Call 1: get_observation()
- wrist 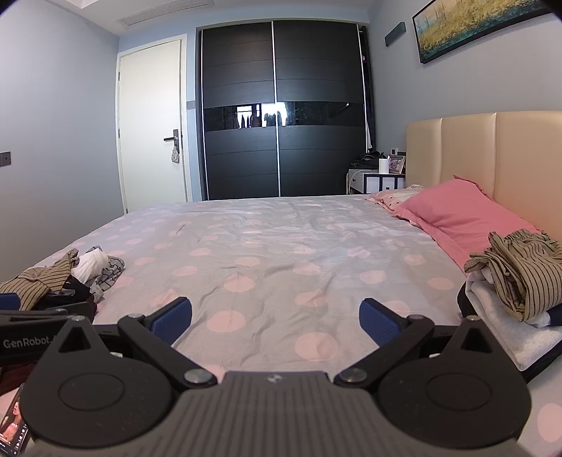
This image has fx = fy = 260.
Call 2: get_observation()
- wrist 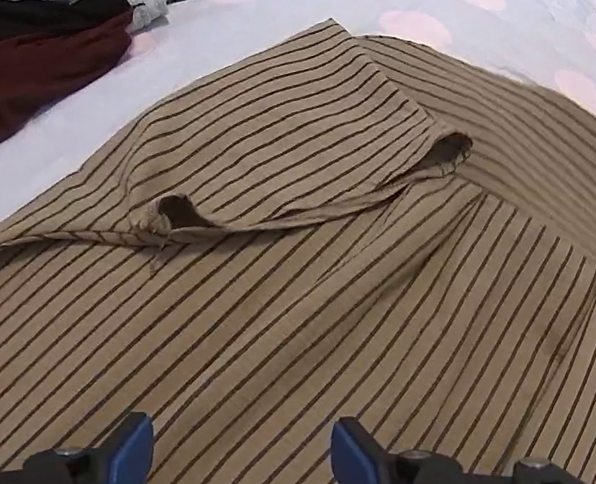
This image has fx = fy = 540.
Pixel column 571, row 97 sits 1.5 feet from the camera.
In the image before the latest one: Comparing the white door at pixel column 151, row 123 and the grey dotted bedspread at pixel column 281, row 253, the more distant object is the white door.
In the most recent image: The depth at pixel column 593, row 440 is 0.8 feet.
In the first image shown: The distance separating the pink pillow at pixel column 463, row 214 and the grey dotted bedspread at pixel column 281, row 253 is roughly 2.1 feet.
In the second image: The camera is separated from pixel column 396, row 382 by 0.8 feet.
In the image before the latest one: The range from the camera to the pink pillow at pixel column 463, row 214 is 2.5 feet.
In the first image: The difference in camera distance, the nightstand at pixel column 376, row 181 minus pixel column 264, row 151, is -2.2 feet.
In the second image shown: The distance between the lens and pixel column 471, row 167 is 1.1 feet.
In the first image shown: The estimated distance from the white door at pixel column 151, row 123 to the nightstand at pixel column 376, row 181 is 7.2 feet.
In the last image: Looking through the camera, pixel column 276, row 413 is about 0.8 feet away.
